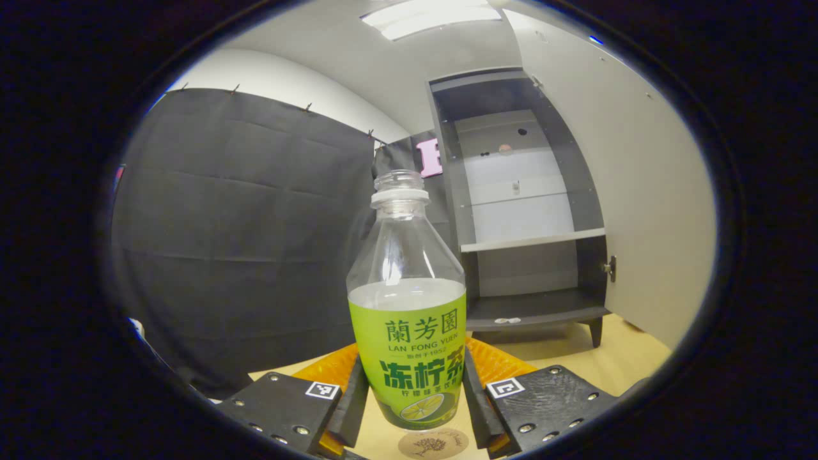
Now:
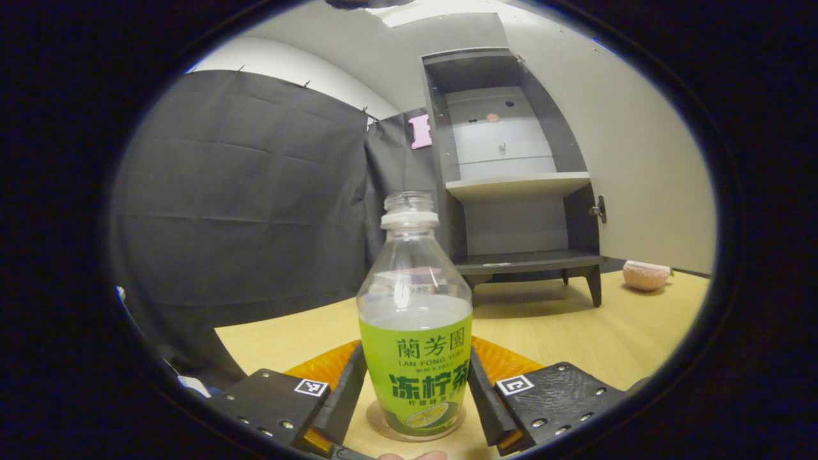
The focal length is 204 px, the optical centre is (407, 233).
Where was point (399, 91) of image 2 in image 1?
[406, 112]
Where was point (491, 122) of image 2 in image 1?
[504, 156]
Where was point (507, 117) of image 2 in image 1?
[520, 149]
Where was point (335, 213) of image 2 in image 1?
[346, 247]
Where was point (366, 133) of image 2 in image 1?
[373, 159]
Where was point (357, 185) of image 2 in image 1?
[367, 218]
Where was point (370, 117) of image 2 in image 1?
[377, 141]
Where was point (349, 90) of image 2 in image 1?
[355, 111]
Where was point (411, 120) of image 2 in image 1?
[419, 145]
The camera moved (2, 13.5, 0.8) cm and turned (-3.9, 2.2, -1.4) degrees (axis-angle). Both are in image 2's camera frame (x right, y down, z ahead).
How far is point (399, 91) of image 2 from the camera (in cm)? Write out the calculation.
In image 1: (406, 112)
Lens distortion: too large to triangulate
Depth by eye ≈ 229.3 cm
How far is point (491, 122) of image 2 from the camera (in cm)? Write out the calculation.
In image 1: (504, 156)
Lens distortion: too large to triangulate
Depth by eye ≈ 67.7 cm
